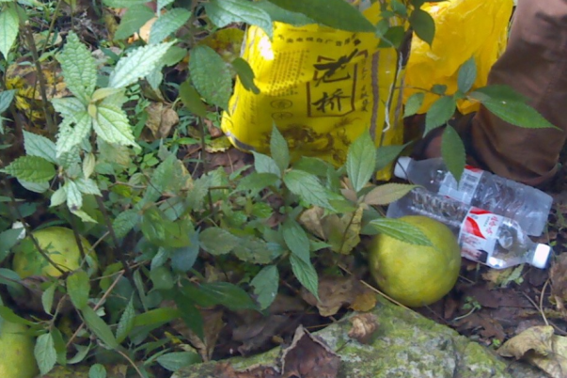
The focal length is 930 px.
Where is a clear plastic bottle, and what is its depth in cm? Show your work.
Position in the image: (477, 230)
Edges: (401, 198), (546, 262)
Apparent size = √((546 - 401)² + (262 - 198)²) = 158 px
Actual size ≈ 23.1 cm
Depth = focal length × actual size / apparent size = 930 × 23.1 / 158 = 136.0 cm
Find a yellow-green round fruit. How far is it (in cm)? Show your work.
Position in the image: (416, 263)
Edges: (372, 275), (460, 252)
Apparent size = √((460 - 372)² + (275 - 252)²) = 91 px
Actual size ≈ 12.1 cm
Depth = focal length × actual size / apparent size = 930 × 12.1 / 91 = 123.7 cm
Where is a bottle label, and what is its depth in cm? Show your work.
Position in the image: (479, 234)
Edges: (472, 259), (485, 211)
Apparent size = √((485 - 472)² + (259 - 211)²) = 50 px
Actual size ≈ 7.3 cm
Depth = focal length × actual size / apparent size = 930 × 7.3 / 50 = 135.8 cm
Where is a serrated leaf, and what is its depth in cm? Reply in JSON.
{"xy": [313, 4], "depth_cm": 94.6}
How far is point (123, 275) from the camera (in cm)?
117.4
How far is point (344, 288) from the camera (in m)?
1.24
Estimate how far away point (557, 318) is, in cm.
129.2
